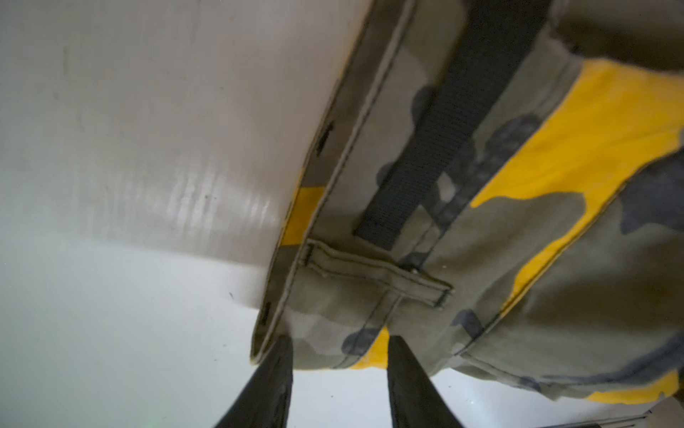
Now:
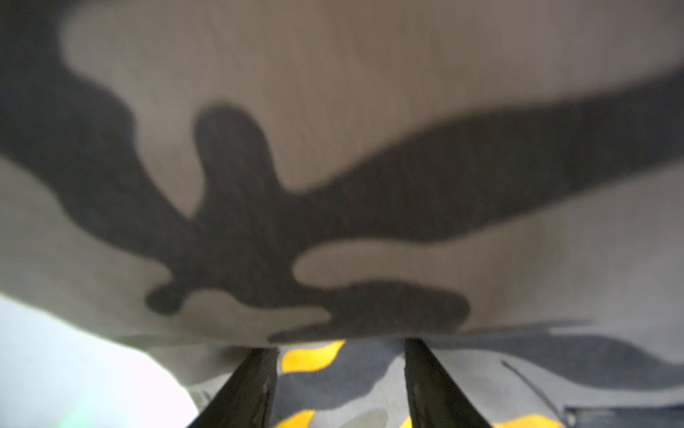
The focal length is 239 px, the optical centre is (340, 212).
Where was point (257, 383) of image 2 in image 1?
on the gripper
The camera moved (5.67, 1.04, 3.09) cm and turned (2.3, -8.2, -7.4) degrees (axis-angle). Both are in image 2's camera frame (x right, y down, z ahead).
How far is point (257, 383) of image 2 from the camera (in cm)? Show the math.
In image 1: it moves with the camera, so can't triangulate
Depth ≈ 7.3 cm
